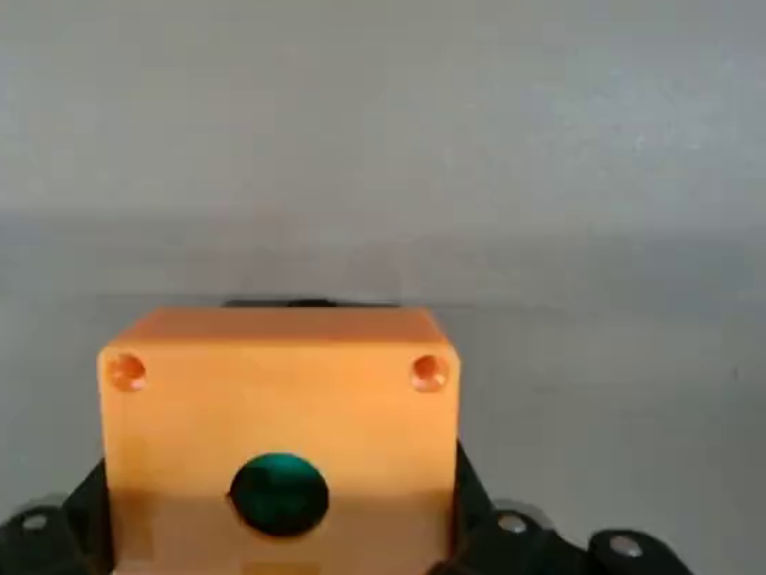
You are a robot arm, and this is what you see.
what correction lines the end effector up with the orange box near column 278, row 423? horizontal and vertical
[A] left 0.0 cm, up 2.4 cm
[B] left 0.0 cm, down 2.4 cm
[A] left 0.0 cm, up 2.4 cm
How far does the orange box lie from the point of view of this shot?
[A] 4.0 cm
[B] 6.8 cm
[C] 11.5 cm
[C] 11.5 cm
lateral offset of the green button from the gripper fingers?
Left 0.1 cm
